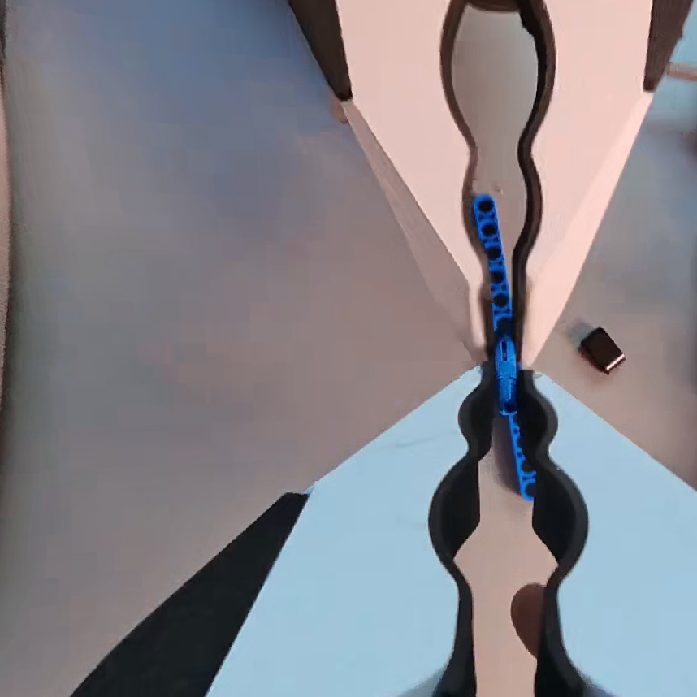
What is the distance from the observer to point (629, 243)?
220 mm

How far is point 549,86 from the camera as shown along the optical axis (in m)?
0.13

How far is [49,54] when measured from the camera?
0.26 meters

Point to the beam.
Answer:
(491, 246)

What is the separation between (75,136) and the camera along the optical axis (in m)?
0.26

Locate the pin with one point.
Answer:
(505, 363)

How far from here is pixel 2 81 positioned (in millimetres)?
262

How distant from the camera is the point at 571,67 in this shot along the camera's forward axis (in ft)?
0.42
